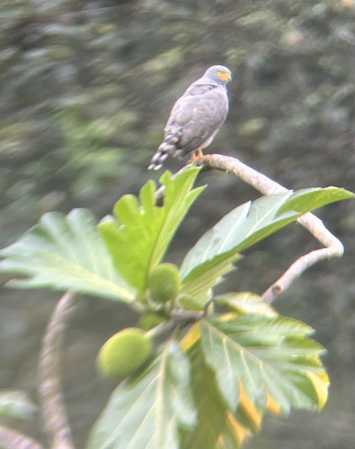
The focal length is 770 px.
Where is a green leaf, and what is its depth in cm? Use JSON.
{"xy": [256, 223], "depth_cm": 192.7}
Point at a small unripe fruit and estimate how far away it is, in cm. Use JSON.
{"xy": [124, 353], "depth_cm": 184.0}
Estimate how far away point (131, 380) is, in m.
1.897
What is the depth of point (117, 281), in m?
1.936
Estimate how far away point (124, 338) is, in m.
1.839
